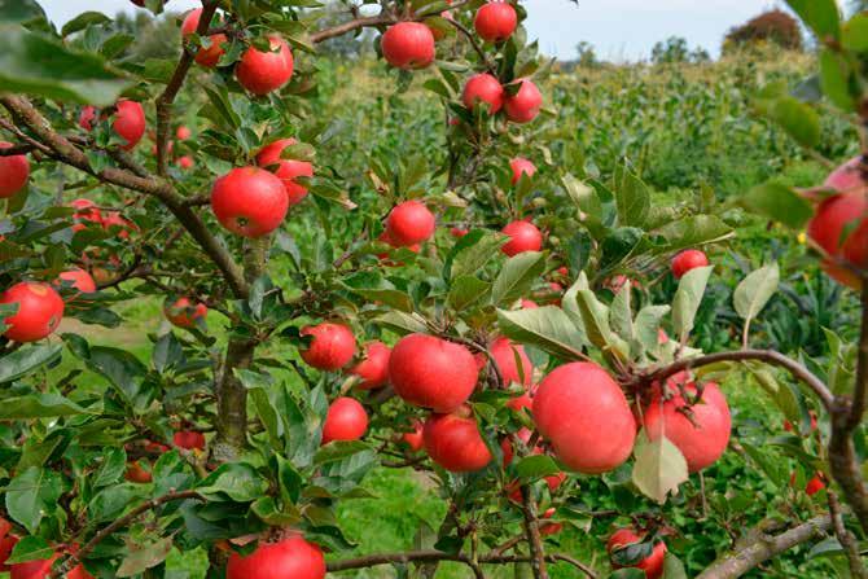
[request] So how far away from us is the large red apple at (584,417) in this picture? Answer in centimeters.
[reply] 79.5 centimeters.
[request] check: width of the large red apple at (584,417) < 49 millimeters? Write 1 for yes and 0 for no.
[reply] 0
